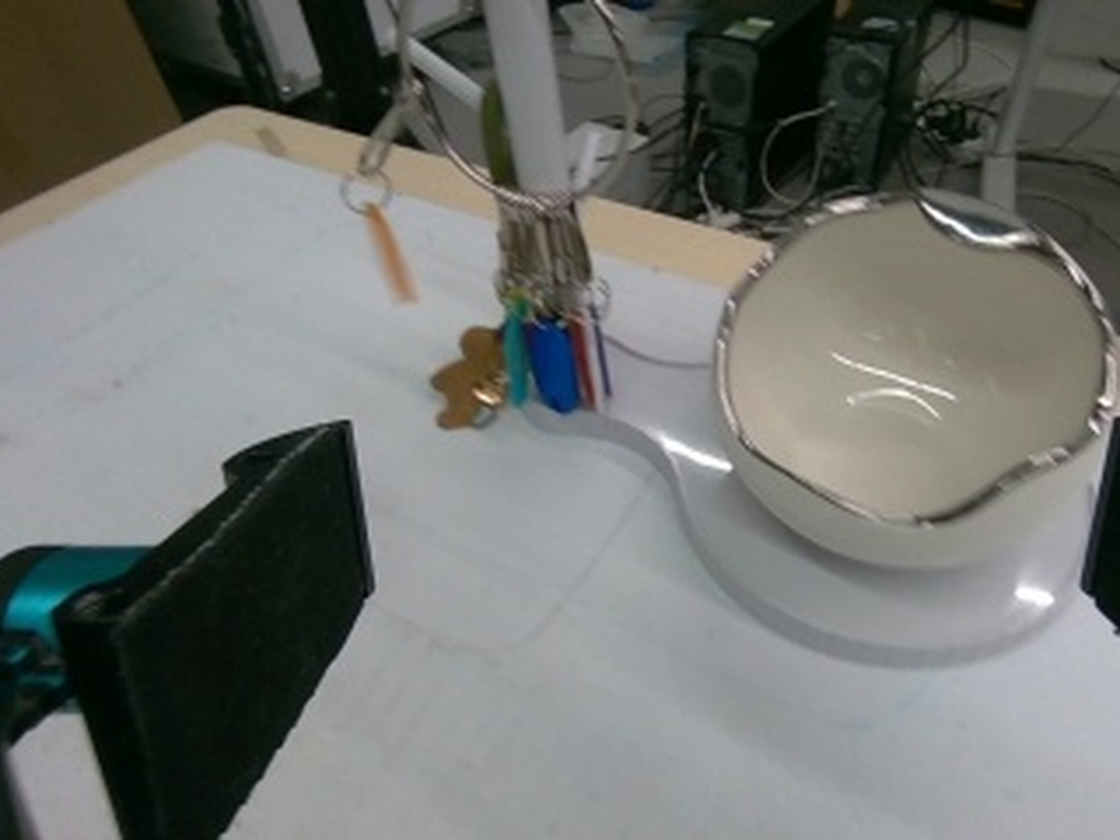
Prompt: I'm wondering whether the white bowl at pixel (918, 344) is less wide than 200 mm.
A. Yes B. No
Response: A

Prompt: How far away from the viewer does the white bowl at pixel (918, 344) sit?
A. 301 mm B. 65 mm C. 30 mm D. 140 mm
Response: A

